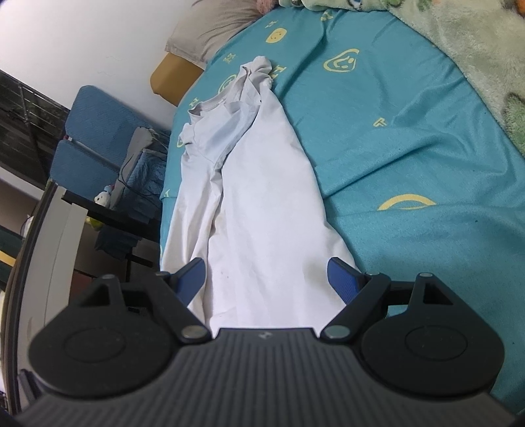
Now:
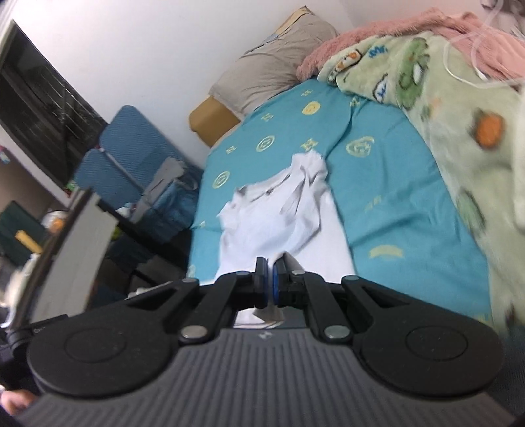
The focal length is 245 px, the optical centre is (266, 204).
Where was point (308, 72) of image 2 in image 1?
[270, 2]
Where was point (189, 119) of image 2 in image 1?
[150, 83]
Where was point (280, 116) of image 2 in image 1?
[243, 53]
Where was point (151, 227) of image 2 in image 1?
[131, 206]
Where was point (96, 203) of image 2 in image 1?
[61, 196]
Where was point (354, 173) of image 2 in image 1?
[338, 94]
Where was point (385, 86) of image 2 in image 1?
out of view
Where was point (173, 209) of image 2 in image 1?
[149, 181]
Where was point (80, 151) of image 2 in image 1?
[52, 147]
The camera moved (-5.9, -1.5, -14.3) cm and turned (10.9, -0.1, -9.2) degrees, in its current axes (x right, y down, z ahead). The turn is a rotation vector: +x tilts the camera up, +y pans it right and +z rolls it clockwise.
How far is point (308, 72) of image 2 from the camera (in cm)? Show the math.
Match in image 1: (270, 2)
Lens distortion: too large to triangulate
Depth ≈ 93.0 cm
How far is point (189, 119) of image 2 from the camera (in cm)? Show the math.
Match in image 1: (150, 83)
Lens distortion: too large to triangulate
Depth ≈ 129.1 cm
